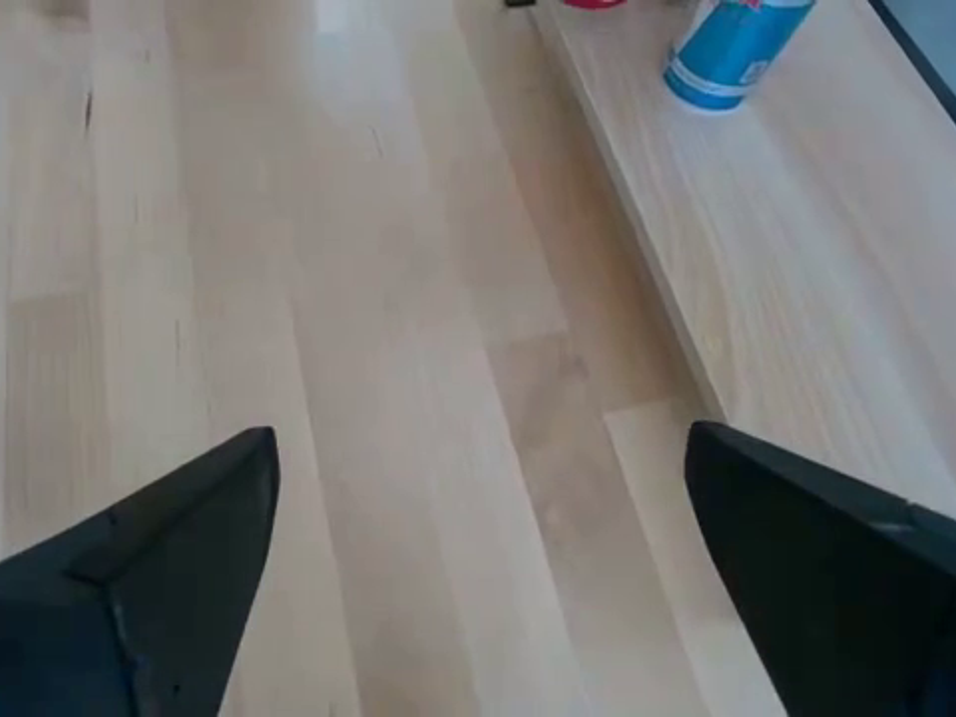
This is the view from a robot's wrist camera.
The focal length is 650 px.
the can at (723, 52) from fingertips, gripper axes ... right: 143 millimetres / up: 88 millimetres / forward: 262 millimetres
